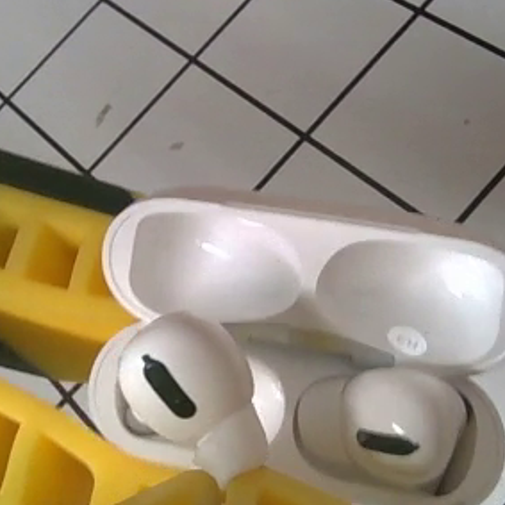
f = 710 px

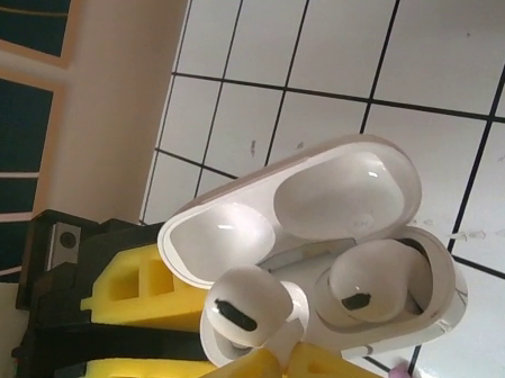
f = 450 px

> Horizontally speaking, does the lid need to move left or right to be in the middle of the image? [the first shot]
left
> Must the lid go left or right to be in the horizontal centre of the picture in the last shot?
left
